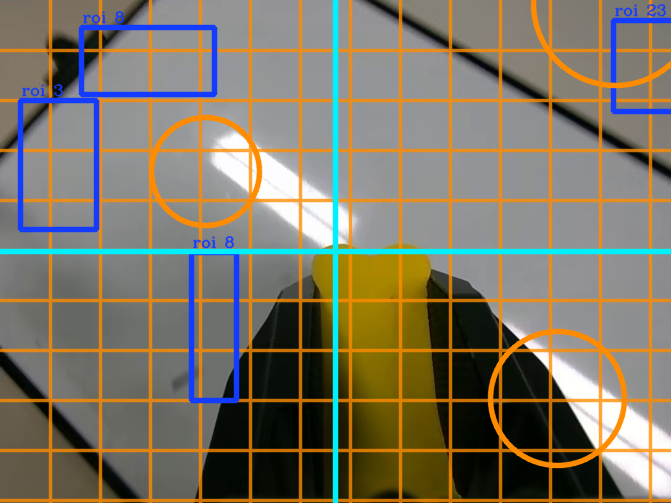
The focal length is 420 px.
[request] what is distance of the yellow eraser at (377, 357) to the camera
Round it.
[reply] 9 cm
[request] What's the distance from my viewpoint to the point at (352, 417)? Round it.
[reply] 8 cm
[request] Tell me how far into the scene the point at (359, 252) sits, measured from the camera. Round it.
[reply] 10 cm
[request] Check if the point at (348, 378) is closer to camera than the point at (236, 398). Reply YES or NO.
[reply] NO
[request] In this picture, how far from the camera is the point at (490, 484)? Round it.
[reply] 6 cm
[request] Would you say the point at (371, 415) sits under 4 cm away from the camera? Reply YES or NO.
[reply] NO
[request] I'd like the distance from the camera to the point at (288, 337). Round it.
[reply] 7 cm
